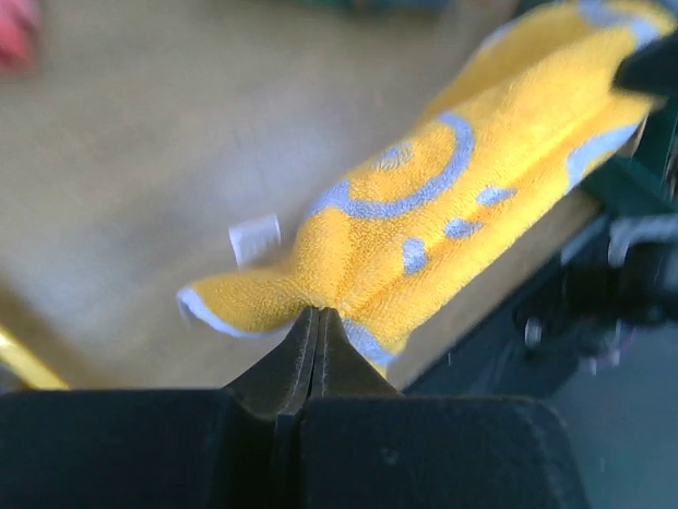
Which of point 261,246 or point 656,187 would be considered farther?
point 656,187

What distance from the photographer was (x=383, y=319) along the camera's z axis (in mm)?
153

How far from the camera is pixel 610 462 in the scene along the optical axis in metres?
0.519

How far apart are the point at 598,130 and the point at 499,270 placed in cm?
32.9

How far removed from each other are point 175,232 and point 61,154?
0.334 feet

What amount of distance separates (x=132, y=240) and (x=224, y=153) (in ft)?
0.354

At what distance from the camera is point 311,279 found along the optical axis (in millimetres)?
153

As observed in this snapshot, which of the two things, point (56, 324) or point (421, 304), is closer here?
point (421, 304)

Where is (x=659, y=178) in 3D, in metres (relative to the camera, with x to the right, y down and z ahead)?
(0.398, -0.094, 0.525)

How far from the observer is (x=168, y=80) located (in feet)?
1.202

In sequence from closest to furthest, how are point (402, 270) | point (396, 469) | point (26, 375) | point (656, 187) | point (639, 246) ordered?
point (396, 469) → point (402, 270) → point (26, 375) → point (639, 246) → point (656, 187)

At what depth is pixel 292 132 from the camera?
0.406m

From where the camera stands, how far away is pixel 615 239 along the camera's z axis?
21.95 inches

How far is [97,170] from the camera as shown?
0.338 meters

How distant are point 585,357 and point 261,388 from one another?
1.832ft

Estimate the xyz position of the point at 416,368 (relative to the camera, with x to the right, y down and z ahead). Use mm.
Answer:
(79, 116, 433)

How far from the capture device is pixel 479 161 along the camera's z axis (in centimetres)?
16.8

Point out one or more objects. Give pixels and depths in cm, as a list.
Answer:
- yellow-and-grey towel (468, 203): 16.5 cm
- small white tag (254, 236): 38.2 cm
